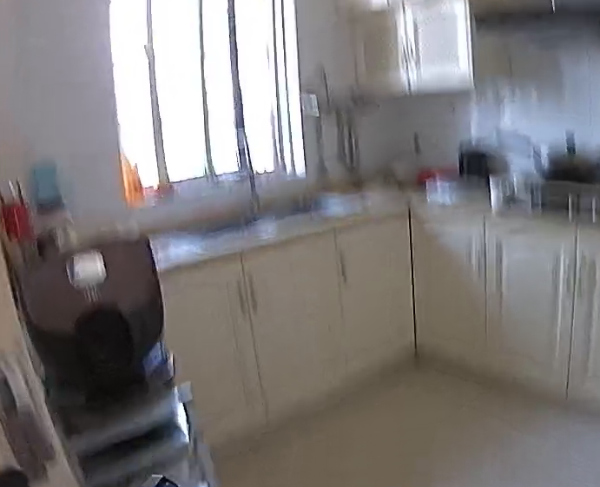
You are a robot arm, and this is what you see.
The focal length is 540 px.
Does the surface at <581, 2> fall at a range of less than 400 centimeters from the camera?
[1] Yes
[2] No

1

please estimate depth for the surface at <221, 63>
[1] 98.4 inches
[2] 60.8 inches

1

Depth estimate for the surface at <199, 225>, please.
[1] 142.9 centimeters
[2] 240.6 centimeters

2

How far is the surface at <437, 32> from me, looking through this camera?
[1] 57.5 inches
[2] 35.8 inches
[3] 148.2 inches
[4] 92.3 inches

4

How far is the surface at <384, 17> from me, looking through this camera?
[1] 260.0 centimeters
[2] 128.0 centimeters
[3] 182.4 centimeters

1

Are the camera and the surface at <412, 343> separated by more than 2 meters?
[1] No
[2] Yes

2

